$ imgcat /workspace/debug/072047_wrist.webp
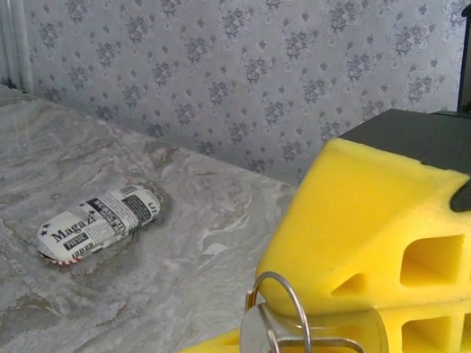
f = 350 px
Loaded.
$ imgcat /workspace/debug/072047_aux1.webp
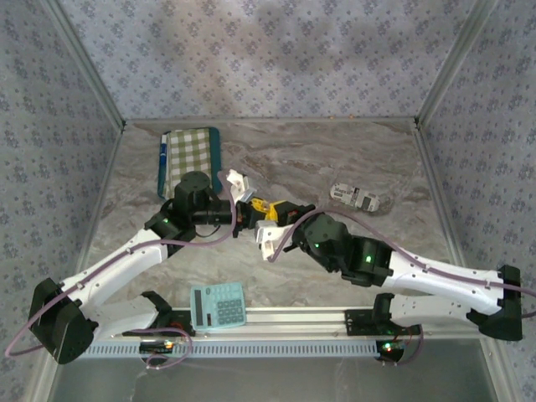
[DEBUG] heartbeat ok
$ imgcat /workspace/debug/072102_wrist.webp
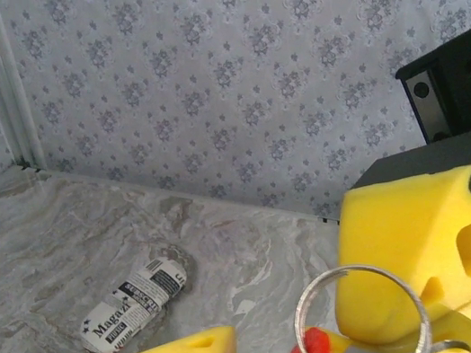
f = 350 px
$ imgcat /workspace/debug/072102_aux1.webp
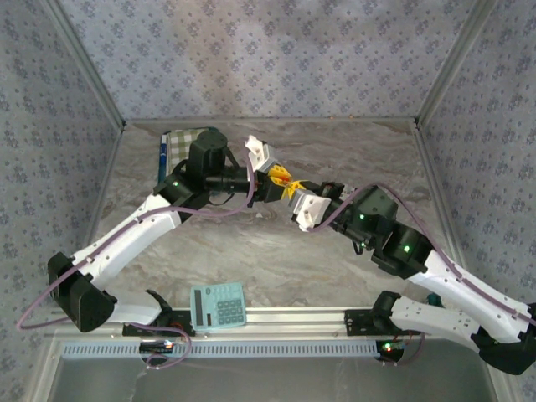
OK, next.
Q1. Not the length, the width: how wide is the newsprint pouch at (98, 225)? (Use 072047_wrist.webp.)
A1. around 64 millimetres

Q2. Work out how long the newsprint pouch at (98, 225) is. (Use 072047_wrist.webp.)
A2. around 163 millimetres

